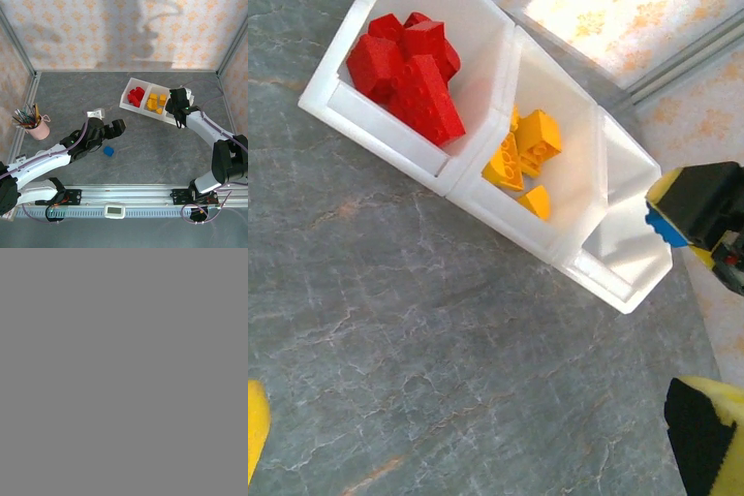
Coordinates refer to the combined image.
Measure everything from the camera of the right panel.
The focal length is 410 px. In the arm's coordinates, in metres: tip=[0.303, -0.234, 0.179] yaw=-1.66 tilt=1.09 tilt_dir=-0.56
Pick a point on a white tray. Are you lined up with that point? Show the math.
White tray: pixel (393, 133)
Going straight down, the gripper lands at: (258, 428)
Error right in the picture ≈ 0.038 m
Error up in the picture ≈ 0.187 m
Picture right, in the arm's axes = (cos(yaw), sin(yaw)) = (cos(-1.66), sin(-1.66)) = (-0.089, -0.996)
Picture up, in the arm's axes = (-sin(yaw), cos(yaw)) = (0.996, -0.089)
Move = error right × picture right + error up × picture up = 0.038 × (-0.089, -0.996) + 0.187 × (0.996, -0.089) = (0.183, -0.054) m
Target = tip + move = (0.303, -0.234) + (0.183, -0.054) = (0.486, -0.288) m
Distance to move = √(0.183² + (-0.054)²) = 0.191 m
Lined up (within 0.02 m)? 0.191 ≥ 0.02, so no
